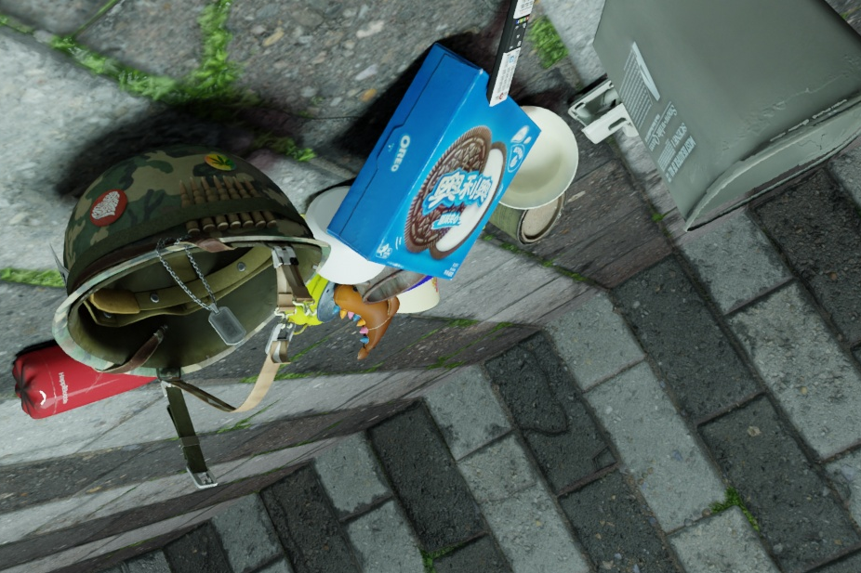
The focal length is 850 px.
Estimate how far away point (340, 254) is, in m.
0.89
